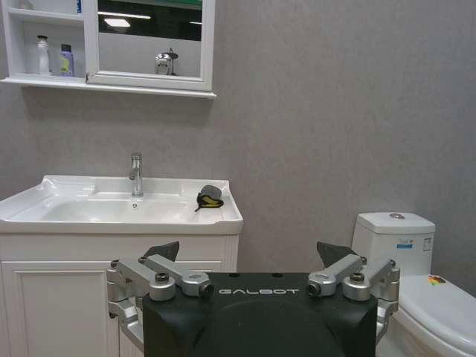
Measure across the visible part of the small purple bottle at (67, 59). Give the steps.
Actual span ≈ 12.1 cm
Edges: (67, 44), (67, 76)
Span in pixels = 76 - 44 = 32 px
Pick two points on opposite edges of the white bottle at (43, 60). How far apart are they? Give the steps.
Actual span ≈ 14.8 cm
Edges: (41, 35), (45, 75)
Span in pixels = sqrt((45 - 41)^2 + (75 - 35)^2) = 40 px
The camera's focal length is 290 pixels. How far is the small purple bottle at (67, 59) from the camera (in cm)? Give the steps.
Depth = focal length * actual span / span in pixels = 290 * 12.1 / 32 = 109.7 cm
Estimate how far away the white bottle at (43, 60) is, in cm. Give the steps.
Depth = focal length * actual span / span in pixels = 290 * 14.8 / 40 = 107.3 cm
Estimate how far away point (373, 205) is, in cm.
149.9
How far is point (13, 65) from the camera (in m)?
1.081
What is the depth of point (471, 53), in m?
1.386
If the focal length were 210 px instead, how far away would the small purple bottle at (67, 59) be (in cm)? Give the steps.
Depth = focal length * actual span / span in pixels = 210 * 12.1 / 32 = 79.4 cm
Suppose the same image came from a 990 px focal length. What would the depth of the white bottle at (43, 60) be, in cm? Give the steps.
Depth = focal length * actual span / span in pixels = 990 * 14.8 / 40 = 366.3 cm
